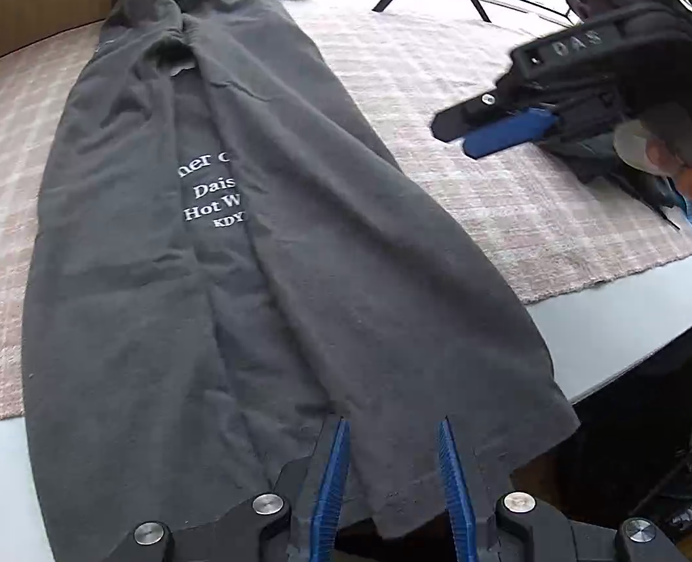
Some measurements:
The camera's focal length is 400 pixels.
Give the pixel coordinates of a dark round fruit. I'd need a view that shows the dark round fruit, and this one doesn't.
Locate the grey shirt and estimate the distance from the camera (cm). (246, 283), 21.4 cm
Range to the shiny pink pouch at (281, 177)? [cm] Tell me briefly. I can't tell, because I don't see any shiny pink pouch.
